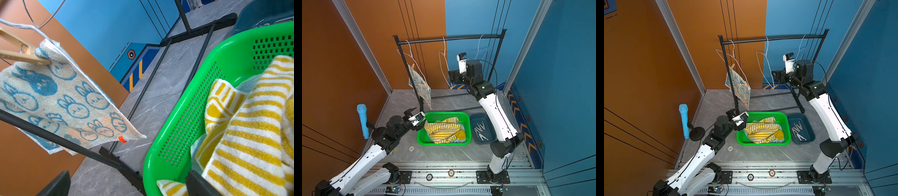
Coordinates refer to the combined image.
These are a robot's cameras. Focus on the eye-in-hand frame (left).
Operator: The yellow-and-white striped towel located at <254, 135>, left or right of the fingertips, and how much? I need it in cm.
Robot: 14.4 cm right.
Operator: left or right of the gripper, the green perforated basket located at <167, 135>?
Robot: Right!
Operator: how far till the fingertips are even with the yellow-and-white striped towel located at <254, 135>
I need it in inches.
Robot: 2.1 in forward.
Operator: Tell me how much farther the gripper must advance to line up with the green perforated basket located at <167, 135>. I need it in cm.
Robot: Around 15.1 cm forward.
